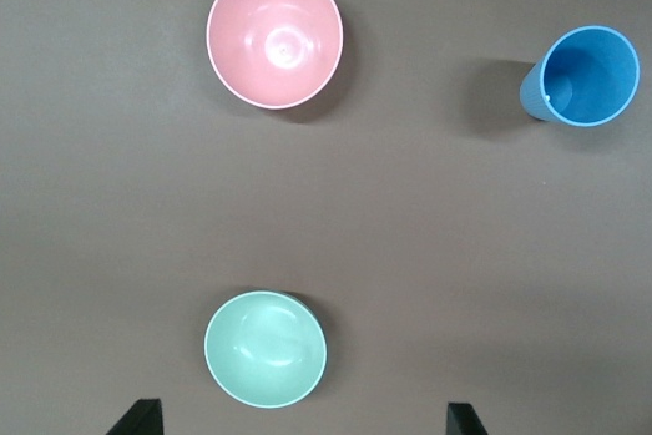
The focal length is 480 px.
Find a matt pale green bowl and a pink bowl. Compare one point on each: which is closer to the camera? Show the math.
Matt pale green bowl: at (264, 338), depth ≈ 57.3 cm
Pink bowl: at (276, 29), depth ≈ 51.0 cm
Depths: 51.0 < 57.3
Closer to the camera: pink bowl
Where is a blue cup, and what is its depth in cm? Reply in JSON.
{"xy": [582, 85], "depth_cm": 48.5}
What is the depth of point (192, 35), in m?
0.525
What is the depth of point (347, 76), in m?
0.521
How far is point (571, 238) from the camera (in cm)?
53.2
